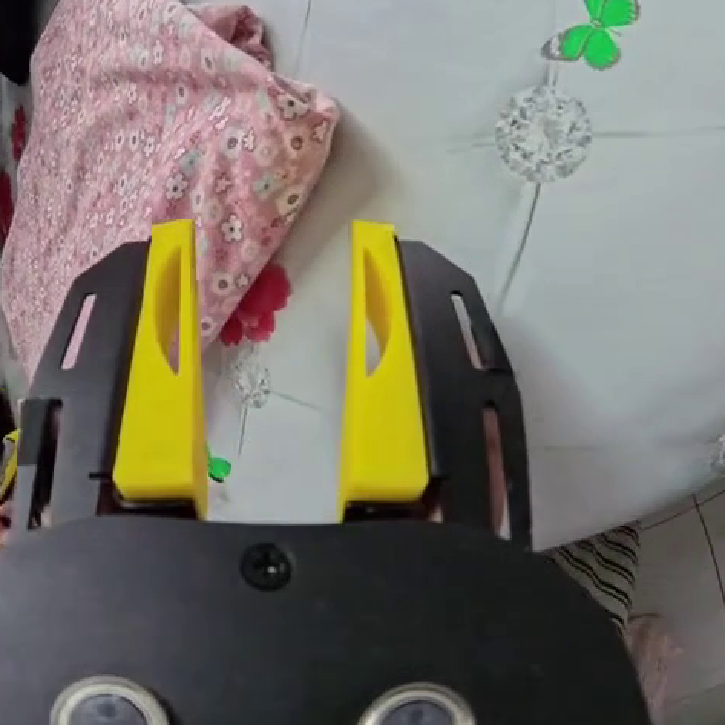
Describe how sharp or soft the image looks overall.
The image looks slightly soft, with fine detail a little smeared.
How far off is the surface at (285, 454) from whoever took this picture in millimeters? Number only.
235
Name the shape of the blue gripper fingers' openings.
The fingers are yellow, not blue; their openings are curved.
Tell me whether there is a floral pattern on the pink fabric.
Yes, the pink fabric has a floral pattern.
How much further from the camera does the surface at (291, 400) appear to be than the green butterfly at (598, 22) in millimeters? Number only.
118
